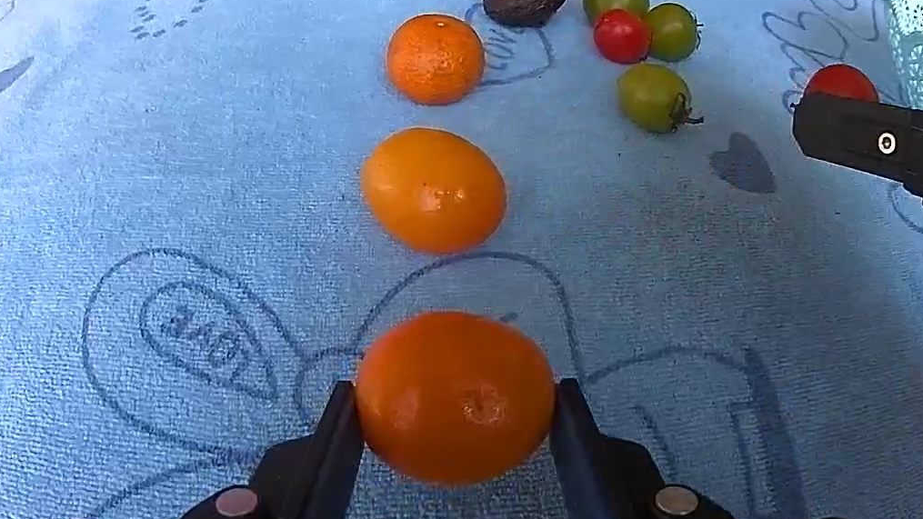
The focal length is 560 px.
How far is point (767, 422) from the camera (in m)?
0.144
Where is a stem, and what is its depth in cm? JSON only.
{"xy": [679, 106], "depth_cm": 20.8}
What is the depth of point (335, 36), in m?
0.256
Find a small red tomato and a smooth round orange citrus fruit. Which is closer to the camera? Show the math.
Small red tomato: pixel (619, 34), depth ≈ 24.1 cm
Smooth round orange citrus fruit: pixel (455, 395), depth ≈ 10.4 cm
Comparison: 10.4 < 24.1
Closer: smooth round orange citrus fruit
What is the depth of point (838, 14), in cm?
33.0
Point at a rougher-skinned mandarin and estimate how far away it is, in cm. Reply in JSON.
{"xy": [434, 59], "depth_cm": 20.5}
